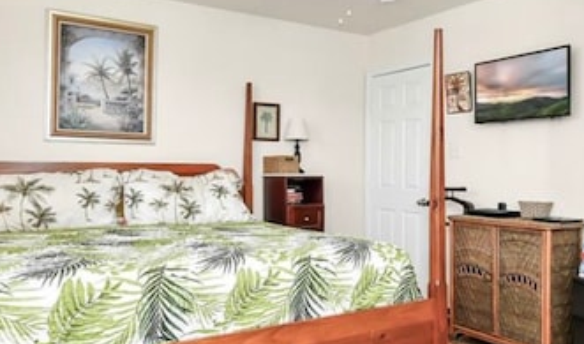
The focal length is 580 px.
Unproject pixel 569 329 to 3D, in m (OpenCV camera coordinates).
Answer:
(1.62, 0.91, 3.27)

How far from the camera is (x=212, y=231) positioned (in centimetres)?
321

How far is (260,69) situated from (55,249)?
2.68 metres

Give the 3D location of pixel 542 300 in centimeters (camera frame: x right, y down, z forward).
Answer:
(143, 73, 320)

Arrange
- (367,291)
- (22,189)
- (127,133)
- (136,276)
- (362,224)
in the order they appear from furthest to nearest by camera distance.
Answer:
(362,224)
(127,133)
(22,189)
(367,291)
(136,276)

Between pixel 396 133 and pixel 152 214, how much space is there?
2.24 m

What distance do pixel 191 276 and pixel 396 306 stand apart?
3.24 feet

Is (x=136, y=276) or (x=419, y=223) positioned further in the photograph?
(x=419, y=223)

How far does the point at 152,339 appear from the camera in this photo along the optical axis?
208 cm

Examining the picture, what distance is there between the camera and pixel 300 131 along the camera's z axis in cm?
469

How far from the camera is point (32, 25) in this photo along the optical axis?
393 centimetres

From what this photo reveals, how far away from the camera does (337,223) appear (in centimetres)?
513

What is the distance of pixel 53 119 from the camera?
399 cm

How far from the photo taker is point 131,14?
13.9 ft

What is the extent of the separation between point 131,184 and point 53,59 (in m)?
1.04

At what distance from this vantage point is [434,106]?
2736 mm

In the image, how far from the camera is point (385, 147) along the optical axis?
503 centimetres

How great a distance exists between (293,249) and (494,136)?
221 centimetres

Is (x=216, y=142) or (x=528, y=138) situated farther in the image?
(x=216, y=142)

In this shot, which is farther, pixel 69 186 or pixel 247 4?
pixel 247 4

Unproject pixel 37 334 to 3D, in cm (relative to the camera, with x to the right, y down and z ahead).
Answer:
(-79, 51, 191)

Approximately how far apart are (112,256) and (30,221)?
4.41 ft

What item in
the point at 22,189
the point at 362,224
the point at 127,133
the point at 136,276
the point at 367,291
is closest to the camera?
the point at 136,276
